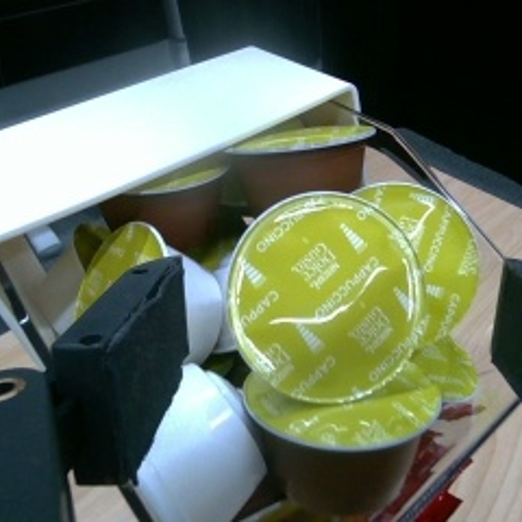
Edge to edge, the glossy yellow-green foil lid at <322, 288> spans 5.0 centimetres.
